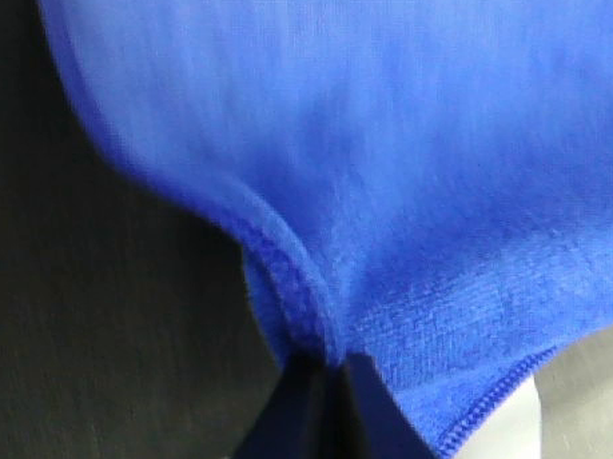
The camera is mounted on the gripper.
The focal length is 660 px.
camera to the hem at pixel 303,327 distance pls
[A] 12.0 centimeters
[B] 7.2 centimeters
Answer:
A
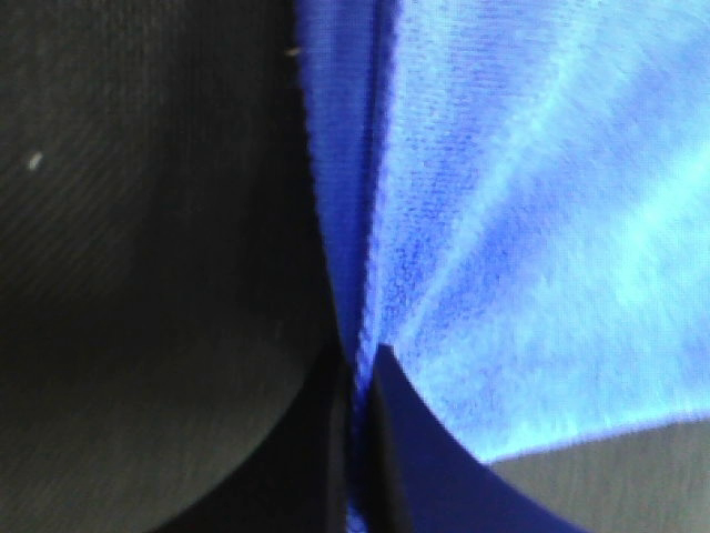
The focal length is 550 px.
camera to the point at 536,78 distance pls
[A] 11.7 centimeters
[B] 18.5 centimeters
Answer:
A
